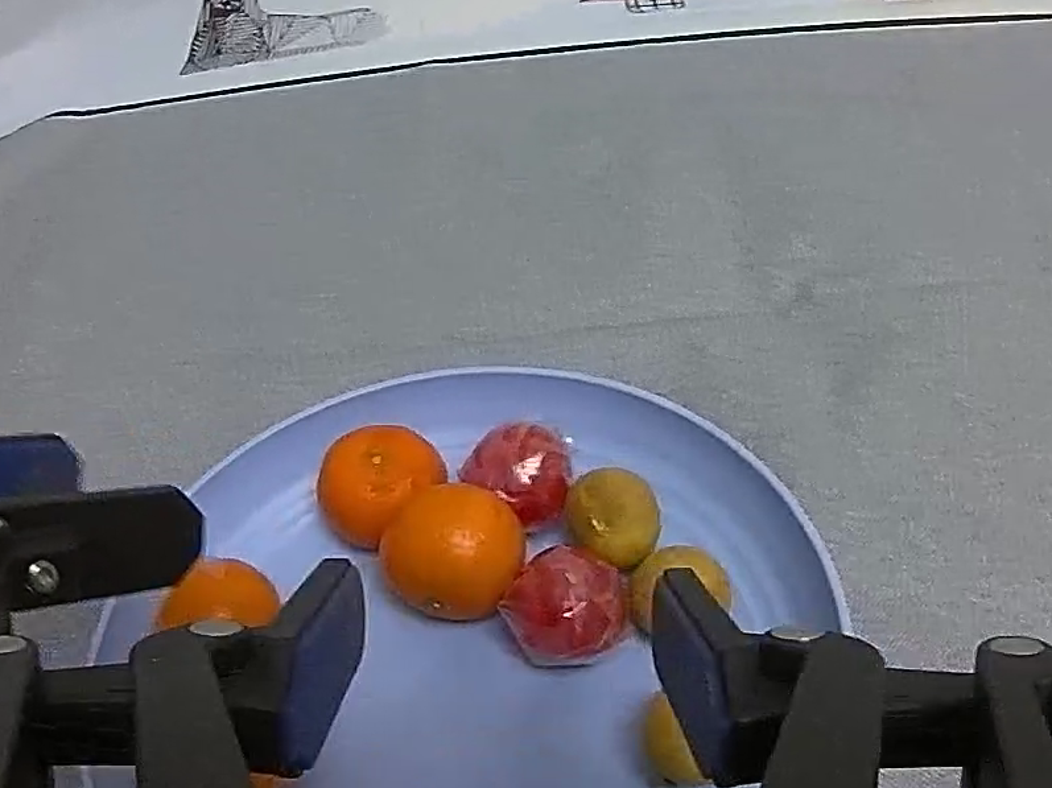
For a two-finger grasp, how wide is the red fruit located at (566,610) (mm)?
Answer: around 31 millimeters
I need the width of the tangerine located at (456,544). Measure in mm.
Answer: around 35 millimeters
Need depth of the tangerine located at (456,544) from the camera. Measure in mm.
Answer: around 253 millimeters
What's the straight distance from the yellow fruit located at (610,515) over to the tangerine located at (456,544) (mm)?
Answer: around 43 millimeters
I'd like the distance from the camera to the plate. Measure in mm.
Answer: around 239 millimeters
